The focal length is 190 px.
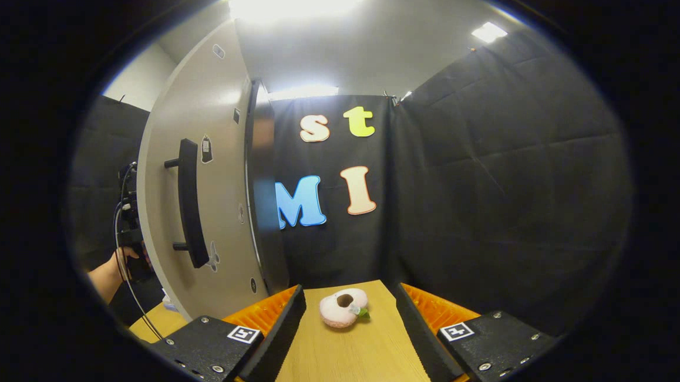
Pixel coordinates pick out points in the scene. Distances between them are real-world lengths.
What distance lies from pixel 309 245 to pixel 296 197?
28.7cm

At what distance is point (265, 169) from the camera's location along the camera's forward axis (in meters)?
0.55

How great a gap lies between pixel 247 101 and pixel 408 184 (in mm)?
825

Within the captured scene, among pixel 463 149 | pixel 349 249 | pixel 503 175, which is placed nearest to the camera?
pixel 503 175

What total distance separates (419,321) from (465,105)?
855mm

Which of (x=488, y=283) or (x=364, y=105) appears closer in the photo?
(x=488, y=283)

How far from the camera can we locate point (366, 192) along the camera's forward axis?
984 mm

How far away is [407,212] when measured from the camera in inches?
35.50

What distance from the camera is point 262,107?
49.8 cm

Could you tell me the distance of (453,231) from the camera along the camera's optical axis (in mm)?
629

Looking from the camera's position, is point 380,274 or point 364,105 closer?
point 380,274

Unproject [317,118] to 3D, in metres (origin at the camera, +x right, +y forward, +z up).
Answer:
(-0.139, 1.078, 0.507)

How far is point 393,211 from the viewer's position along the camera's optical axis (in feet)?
3.18

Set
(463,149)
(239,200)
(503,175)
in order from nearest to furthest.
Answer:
(239,200) → (503,175) → (463,149)

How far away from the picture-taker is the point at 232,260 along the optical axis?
27.2cm

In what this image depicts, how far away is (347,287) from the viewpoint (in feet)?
2.74

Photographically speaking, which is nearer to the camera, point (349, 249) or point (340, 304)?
point (340, 304)

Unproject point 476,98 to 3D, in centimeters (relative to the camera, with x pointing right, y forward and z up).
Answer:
(53.8, 52.0, 44.3)

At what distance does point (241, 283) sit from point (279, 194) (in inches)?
27.92

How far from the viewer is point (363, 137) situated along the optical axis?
1070 millimetres

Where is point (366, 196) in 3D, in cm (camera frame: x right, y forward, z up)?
(14.0, 97.9, -3.5)

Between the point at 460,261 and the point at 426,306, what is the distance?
0.65m

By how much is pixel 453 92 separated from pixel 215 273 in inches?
41.04
